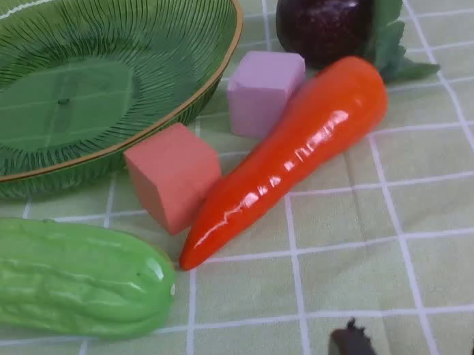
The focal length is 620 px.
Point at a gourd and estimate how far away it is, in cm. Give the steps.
Position in the image: (47, 279)
Endpoints: (42, 330), (54, 220)
Apparent size = √((54 - 42)² + (330 - 220)²) = 111 px
Actual size ≈ 4.7 cm
Depth = focal length · actual size / apparent size = 620 · 4.7 / 111 = 26.3 cm
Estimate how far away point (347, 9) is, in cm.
35.5
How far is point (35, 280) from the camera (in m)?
0.25
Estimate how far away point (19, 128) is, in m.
0.41
